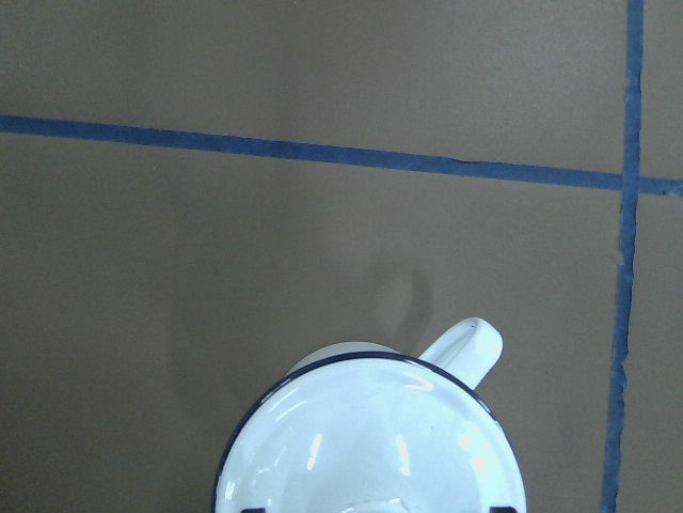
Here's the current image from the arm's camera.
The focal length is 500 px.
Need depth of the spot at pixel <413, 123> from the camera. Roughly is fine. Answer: approximately 0.28m
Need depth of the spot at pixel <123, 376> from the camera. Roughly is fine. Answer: approximately 0.28m
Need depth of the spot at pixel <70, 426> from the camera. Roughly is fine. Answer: approximately 0.27m
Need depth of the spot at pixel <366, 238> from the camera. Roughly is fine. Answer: approximately 0.28m
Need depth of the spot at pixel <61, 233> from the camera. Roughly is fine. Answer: approximately 0.28m
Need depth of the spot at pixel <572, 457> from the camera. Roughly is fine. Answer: approximately 0.28m
